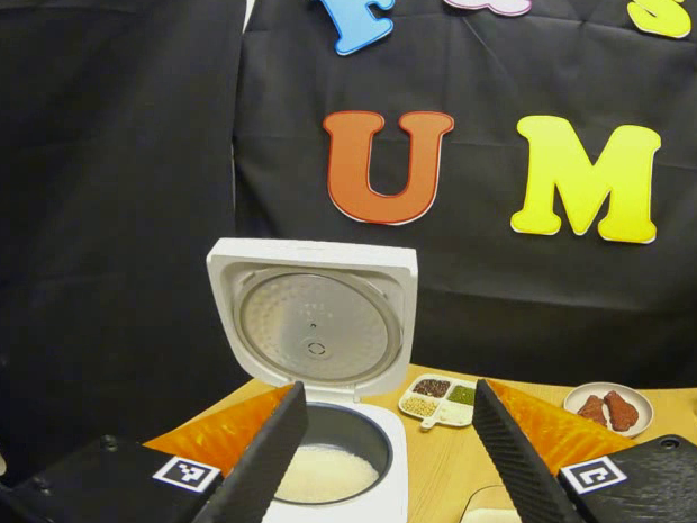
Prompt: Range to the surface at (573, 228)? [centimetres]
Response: Approximately 65.0 cm.

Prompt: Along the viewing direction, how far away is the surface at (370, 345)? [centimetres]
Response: That's 39.8 cm.

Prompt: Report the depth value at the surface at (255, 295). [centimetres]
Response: Estimated at 38.3 cm.

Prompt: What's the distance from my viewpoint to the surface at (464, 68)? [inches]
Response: The depth is 25.9 in.

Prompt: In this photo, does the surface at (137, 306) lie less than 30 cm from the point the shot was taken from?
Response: no

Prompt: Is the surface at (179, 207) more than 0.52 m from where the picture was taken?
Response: yes

